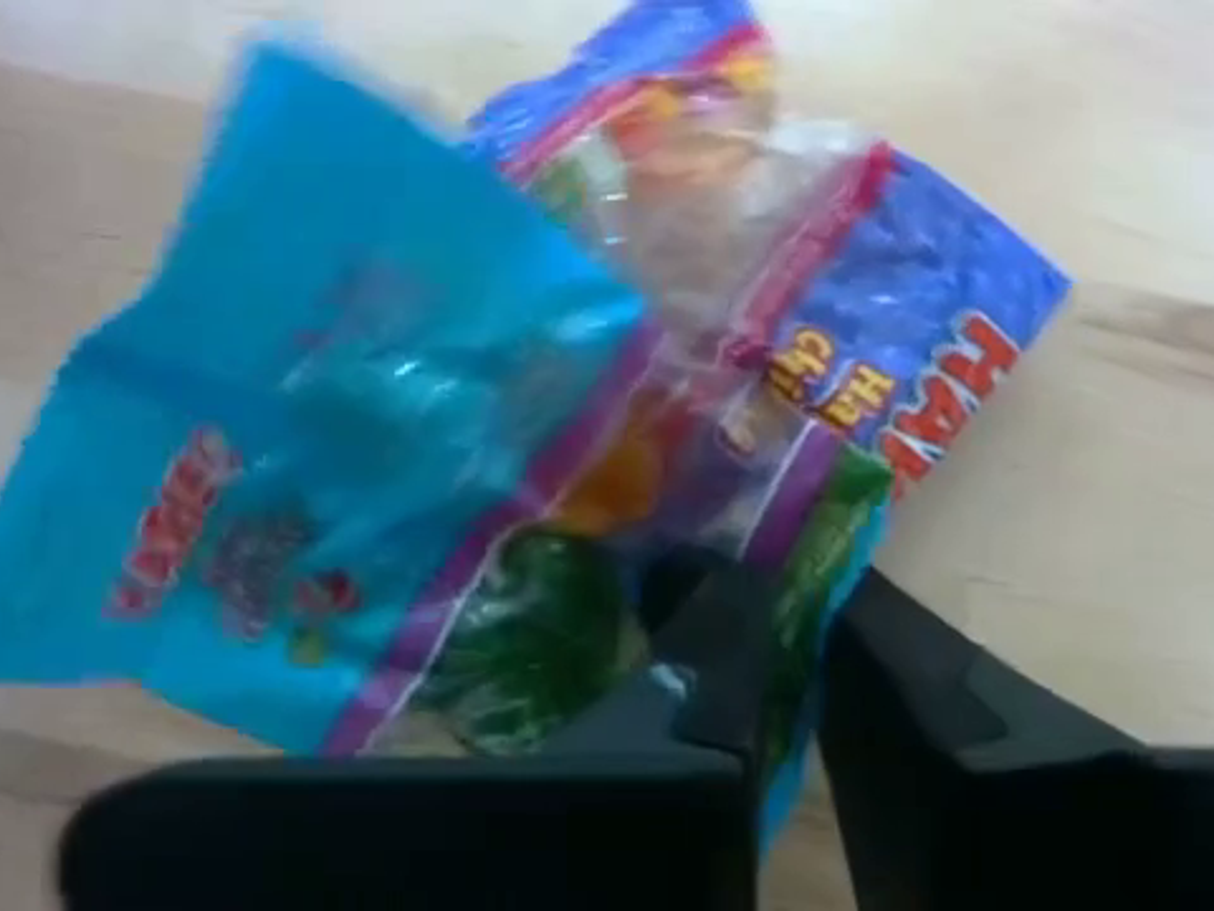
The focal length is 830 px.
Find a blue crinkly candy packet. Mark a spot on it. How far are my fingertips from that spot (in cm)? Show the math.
Where the fingertips would meet: pixel (803, 592), depth: about 10.9 cm
Blue crinkly candy packet: pixel (337, 406), depth: about 8.9 cm
Ahead = object depth - fingertip depth = 8.9 - 10.9 = -2.0 cm
Right of the fingertips: about -5.2 cm
Down from the fingertips: about -2.3 cm
Total distance = sqrt(ahead^2 + right^2 + down^2) = sqrt((-2.0)^2 + (-5.2)^2 + (-2.3)^2) = 6.0 cm
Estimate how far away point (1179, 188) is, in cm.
11.7
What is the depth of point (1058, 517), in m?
0.113
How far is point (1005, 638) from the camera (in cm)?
11.2
